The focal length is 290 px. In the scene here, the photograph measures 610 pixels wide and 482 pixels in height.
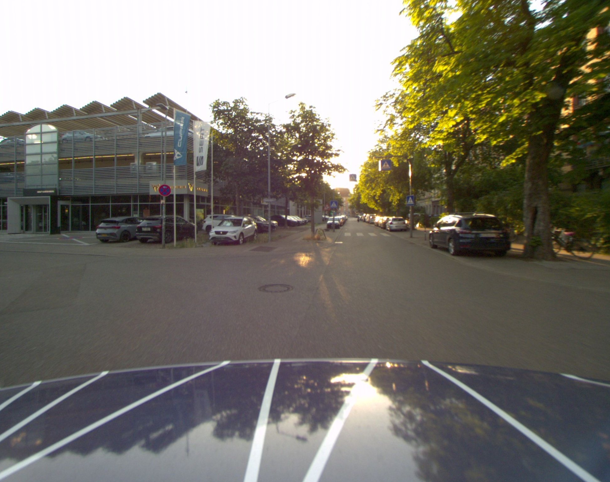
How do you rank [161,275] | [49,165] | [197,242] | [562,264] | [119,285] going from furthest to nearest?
[49,165] > [197,242] > [562,264] > [161,275] > [119,285]

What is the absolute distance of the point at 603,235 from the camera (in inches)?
460

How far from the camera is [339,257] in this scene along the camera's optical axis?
39.6 ft

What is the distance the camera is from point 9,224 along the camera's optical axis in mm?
21472

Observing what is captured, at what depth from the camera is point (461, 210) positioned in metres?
23.8

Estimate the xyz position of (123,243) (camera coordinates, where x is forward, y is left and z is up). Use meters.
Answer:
(16.20, 10.86, -0.14)

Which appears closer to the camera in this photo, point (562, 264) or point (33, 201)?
point (562, 264)

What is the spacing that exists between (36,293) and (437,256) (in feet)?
44.5

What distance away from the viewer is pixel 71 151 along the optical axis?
875 inches

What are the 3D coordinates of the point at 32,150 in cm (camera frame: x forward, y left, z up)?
(2164, 2321, 754)

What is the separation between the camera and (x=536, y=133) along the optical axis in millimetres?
9553

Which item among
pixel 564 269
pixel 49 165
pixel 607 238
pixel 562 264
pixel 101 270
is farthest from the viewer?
pixel 49 165

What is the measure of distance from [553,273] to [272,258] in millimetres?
8793

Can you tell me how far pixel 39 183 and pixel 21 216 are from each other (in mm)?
3235

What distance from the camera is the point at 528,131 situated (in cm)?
1088

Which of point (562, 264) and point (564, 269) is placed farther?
point (562, 264)

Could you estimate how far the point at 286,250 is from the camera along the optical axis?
47.2 feet

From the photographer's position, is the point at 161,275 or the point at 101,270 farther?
the point at 101,270

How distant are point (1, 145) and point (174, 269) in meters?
28.0

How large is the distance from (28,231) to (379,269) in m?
29.0

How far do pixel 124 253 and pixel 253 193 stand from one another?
1091cm

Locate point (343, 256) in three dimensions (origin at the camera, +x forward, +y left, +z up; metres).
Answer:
(12.11, -1.49, -0.62)

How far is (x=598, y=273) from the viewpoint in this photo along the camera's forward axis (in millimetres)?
9228
